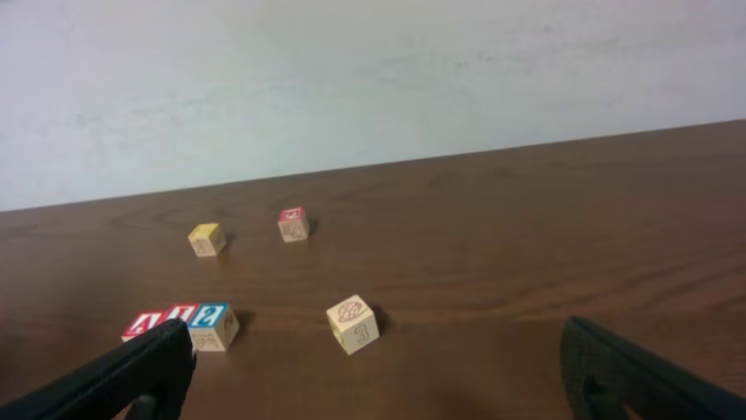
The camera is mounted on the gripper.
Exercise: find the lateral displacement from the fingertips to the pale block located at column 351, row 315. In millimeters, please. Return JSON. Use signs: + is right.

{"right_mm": -16}

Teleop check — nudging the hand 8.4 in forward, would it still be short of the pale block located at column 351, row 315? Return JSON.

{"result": false}

